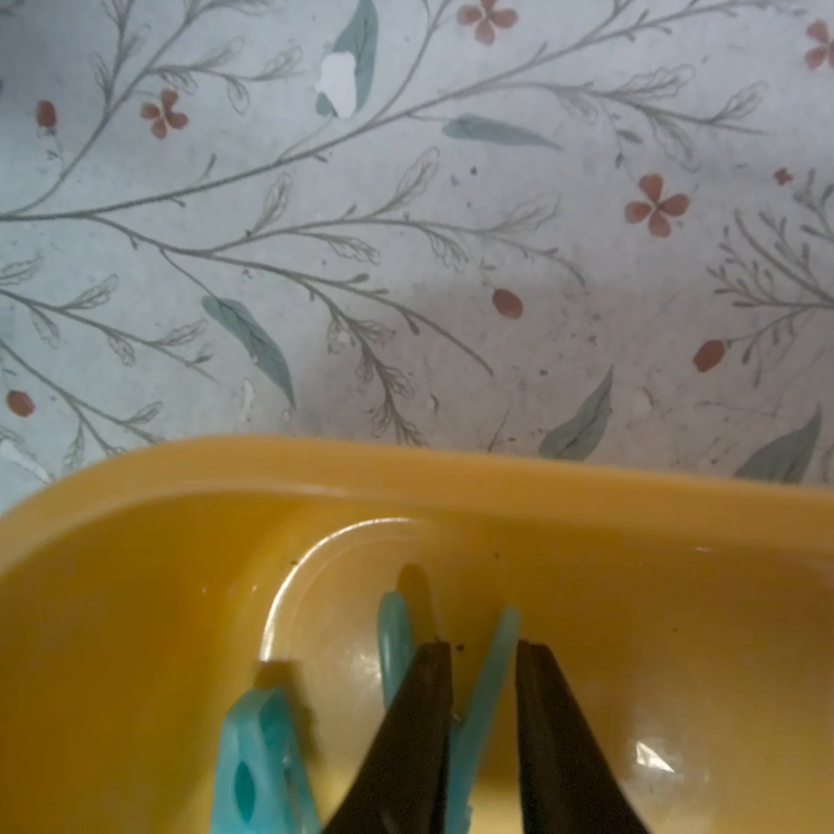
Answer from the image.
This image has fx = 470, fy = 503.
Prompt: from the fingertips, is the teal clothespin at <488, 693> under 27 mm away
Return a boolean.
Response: True

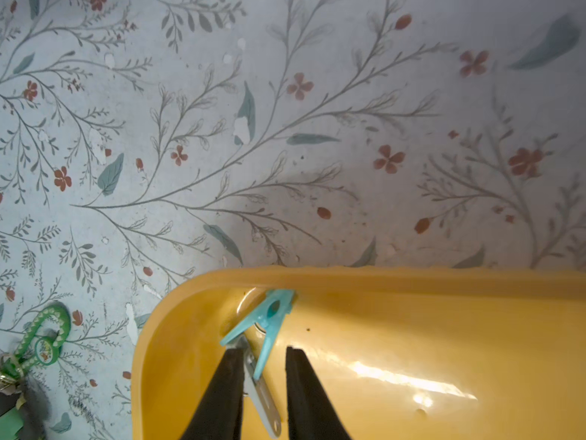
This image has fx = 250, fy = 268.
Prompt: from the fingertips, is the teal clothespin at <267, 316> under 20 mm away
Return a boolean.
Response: False

